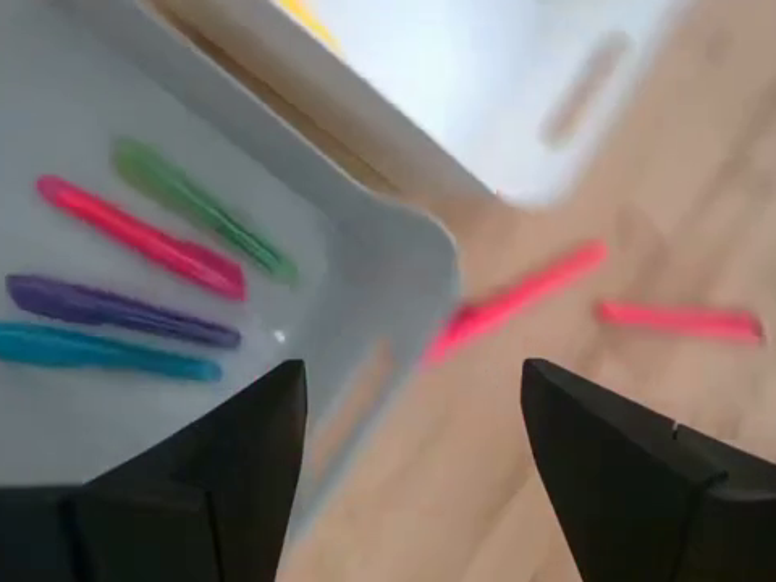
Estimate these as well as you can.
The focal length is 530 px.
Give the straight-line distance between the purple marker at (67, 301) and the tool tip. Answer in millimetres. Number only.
161
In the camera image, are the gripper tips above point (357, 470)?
yes
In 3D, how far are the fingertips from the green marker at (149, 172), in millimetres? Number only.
157
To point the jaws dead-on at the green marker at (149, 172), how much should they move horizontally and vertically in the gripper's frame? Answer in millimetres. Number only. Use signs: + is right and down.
[-100, -31]
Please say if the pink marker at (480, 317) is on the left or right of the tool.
right
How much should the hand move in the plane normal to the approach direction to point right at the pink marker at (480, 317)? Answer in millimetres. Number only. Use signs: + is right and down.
[45, 47]
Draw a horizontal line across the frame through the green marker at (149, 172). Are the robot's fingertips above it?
no
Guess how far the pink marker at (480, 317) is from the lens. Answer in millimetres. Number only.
269
